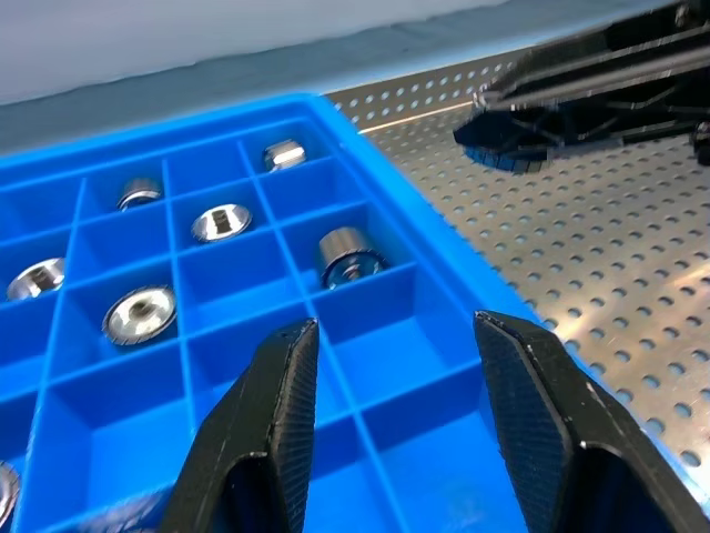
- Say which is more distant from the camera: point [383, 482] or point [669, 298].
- Point [669, 298].
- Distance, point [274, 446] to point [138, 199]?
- 9.0 inches.
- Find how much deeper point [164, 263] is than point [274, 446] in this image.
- 5.6 inches.
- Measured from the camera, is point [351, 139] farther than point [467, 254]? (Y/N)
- Y.
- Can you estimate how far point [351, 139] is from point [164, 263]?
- 4.8 inches.
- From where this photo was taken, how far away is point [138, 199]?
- 9.8 inches.
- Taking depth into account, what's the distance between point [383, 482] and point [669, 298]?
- 9.5 inches.
